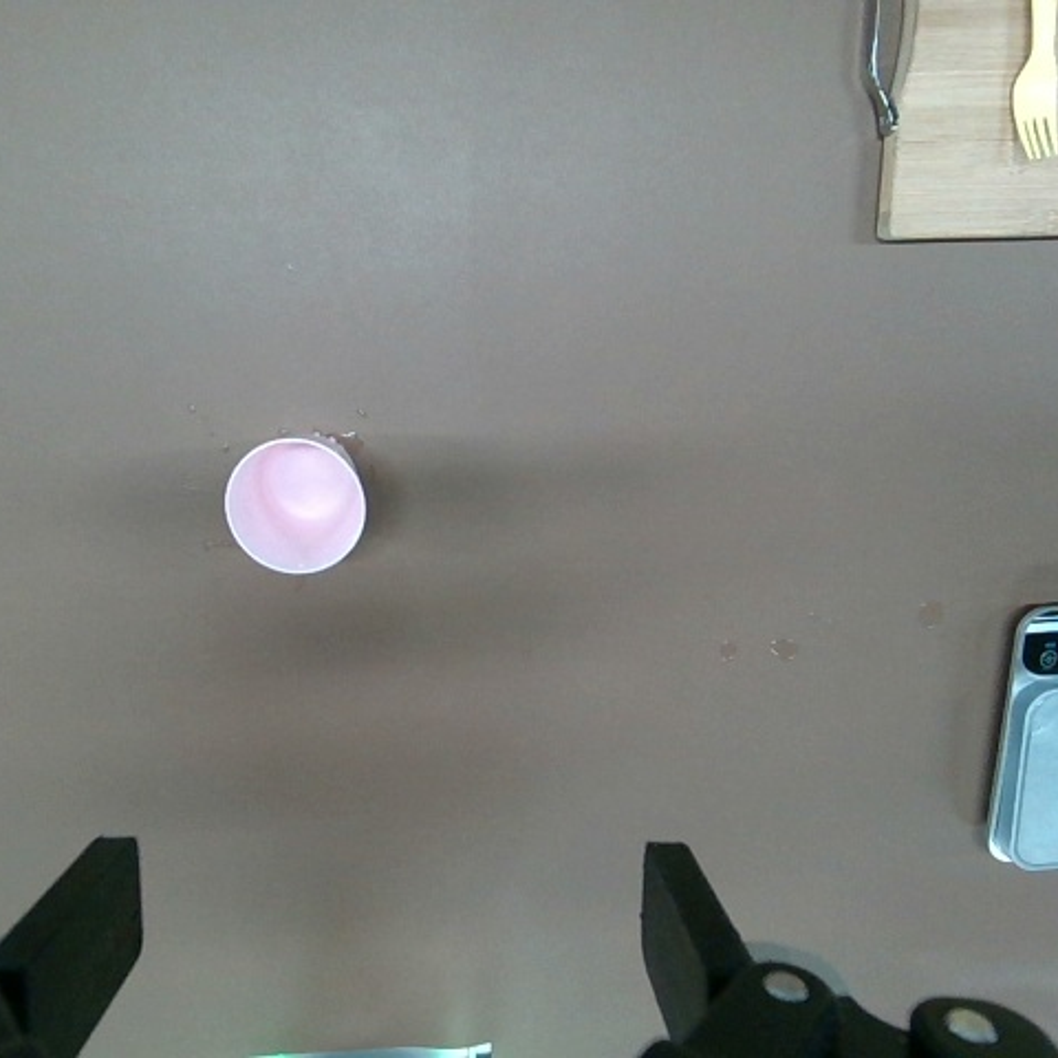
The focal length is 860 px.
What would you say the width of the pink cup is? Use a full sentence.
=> In reality, the pink cup is 82 millimetres wide.
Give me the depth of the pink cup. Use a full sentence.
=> The range from the camera to the pink cup is 524 millimetres.
